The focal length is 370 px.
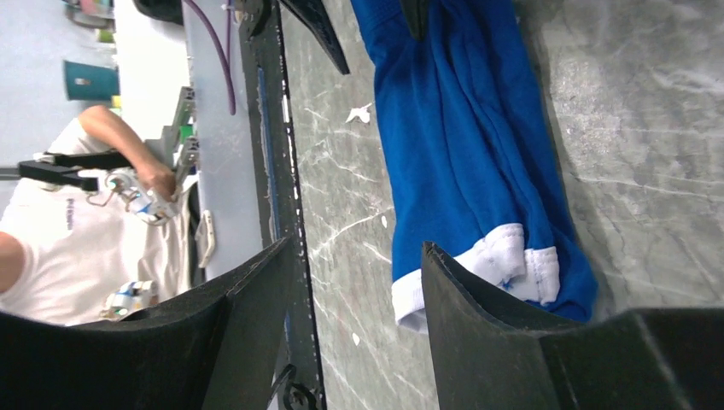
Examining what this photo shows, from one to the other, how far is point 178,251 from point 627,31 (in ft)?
3.901

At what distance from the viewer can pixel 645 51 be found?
0.414ft

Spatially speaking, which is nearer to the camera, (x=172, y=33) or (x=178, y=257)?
(x=178, y=257)

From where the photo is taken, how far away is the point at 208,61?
0.699m

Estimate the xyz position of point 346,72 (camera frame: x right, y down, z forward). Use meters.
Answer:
(-0.012, -0.071, 0.202)

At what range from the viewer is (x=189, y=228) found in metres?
1.067

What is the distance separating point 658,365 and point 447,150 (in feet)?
0.508

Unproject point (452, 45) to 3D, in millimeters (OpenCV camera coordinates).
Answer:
(39, -73, 170)

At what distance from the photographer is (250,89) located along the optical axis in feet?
1.578

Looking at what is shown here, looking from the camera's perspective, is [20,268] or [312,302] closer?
[312,302]

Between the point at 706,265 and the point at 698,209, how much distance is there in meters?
0.018

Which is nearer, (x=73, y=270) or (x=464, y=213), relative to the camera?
(x=464, y=213)

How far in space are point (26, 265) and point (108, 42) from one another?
2.218m

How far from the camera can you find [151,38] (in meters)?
2.513

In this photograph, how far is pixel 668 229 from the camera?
4.85 inches

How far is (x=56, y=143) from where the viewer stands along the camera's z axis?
1036 millimetres

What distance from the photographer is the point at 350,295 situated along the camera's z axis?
30.1 cm

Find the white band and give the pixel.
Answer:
(499, 260)
